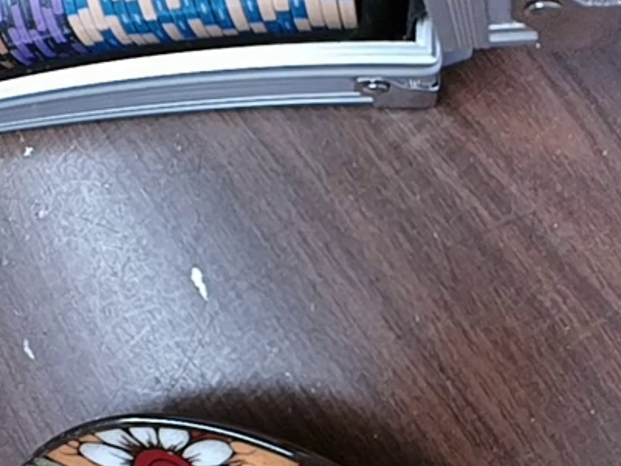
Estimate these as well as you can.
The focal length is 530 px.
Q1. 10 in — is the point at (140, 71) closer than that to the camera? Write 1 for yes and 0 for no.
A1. 1

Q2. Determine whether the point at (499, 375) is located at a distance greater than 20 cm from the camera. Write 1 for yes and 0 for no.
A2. 0

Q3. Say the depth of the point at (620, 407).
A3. 11.0 cm

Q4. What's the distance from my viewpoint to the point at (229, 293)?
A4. 13.4 cm

